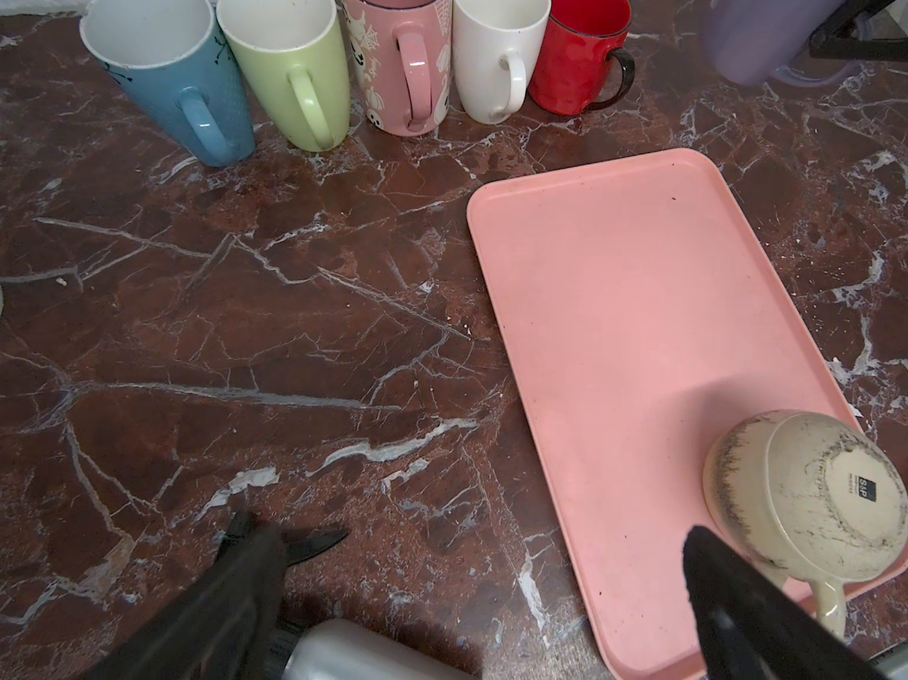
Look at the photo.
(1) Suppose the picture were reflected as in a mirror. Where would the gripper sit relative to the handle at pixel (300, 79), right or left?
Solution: left
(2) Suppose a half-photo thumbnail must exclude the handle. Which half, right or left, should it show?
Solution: right
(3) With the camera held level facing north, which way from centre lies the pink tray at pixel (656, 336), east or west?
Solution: east
